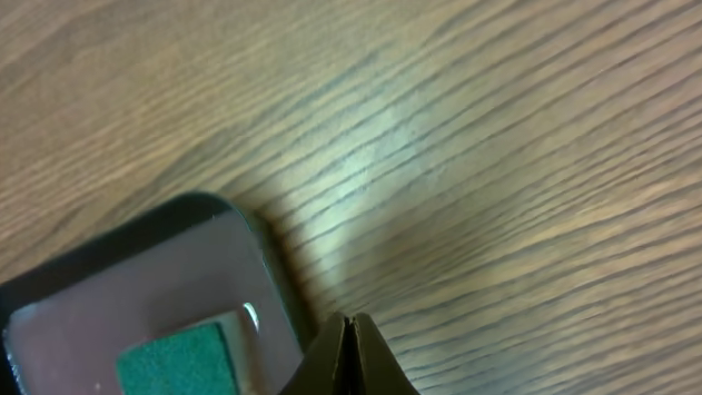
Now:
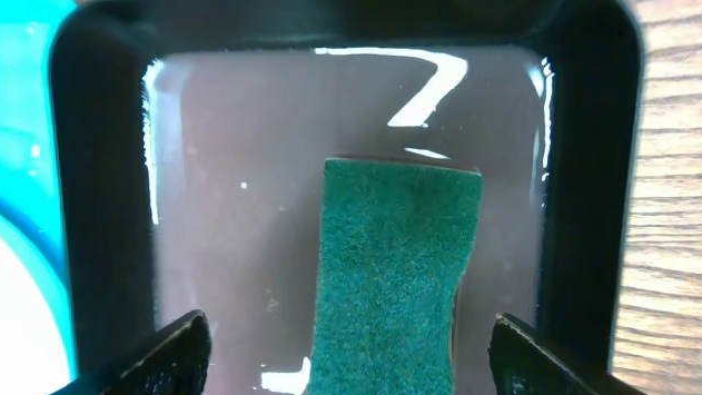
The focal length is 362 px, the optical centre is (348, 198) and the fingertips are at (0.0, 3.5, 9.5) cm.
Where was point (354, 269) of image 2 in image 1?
out of view
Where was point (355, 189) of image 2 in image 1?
[140, 370]
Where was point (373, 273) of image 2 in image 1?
out of view
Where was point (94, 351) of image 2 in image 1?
out of view
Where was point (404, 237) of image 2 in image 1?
[186, 388]
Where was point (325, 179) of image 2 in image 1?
[119, 372]
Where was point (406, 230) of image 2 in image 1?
[186, 382]
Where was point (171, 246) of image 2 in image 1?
out of view
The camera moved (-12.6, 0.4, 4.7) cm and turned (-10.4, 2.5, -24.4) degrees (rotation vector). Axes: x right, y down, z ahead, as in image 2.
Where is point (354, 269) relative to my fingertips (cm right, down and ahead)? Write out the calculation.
Match in image 1: out of view, so can't triangulate
Depth: about 12.9 cm
Right of the camera = (x - centre x) * depth / focal length = (354 - 348) * 12.9 / 362 = 0.2 cm
Down from the camera = (y - centre y) * depth / focal length = (269 - 198) * 12.9 / 362 = 2.5 cm
Offset = (right, down, depth) - fingertips = (0.2, 2.5, 12.9) - (0.0, 3.5, 9.5) = (0.2, -1.0, 3.4) cm
Would the fingertips close on that exact spot? no
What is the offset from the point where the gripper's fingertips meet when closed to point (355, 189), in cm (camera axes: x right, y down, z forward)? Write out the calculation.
Match in image 1: (140, 370)
Lens distortion: small
Corrected for the turn = (140, 370) rotated by (10.4, -2.5, 24.4) degrees = (90, 201)
Disparity in x = 90 - 355 = -265 px
Pixels from centre = 90 - 348 = -258 px
Depth = (focal length * move right - pixels from centre * move ahead) / disparity = (362 * (-12.6) - (-258) * 4.7) / (-265) = (-4561.2 - (-1212.6)) / (-265) = -3348.6 / (-265) = 12.6 cm
Right of the camera = (x - centre x) * depth / focal length = (355 - 348) * 12.6 / 362 = 0.2 cm
Down from the camera = (y - centre y) * depth / focal length = (189 - 198) * 12.6 / 362 = -0.3 cm
Offset = (right, down, depth) - fingertips = (0.2, -0.3, 12.6) - (0.0, 3.5, 9.5) = (0.2, -3.8, 3.1) cm
Would the fingertips close on that exact spot? no
